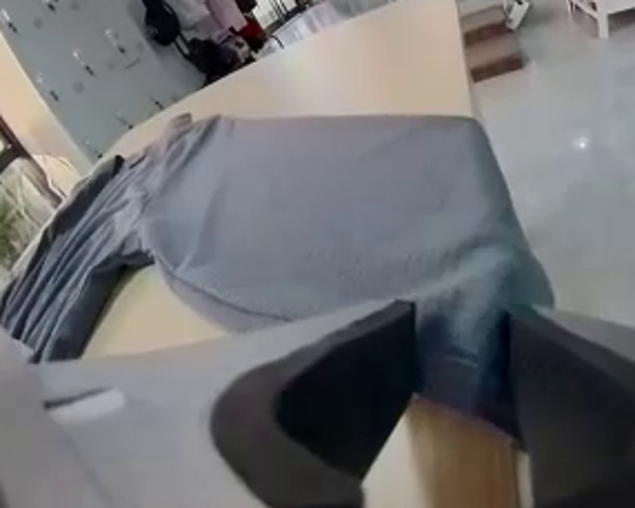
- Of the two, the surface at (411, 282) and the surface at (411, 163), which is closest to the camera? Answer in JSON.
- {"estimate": "surface at (411, 282)"}
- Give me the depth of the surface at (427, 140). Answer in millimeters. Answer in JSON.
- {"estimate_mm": 175}
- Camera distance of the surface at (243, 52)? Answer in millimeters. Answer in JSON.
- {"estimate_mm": 3086}
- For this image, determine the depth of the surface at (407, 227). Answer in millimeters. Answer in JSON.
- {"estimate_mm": 148}
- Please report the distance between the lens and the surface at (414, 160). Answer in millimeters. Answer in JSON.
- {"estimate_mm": 172}
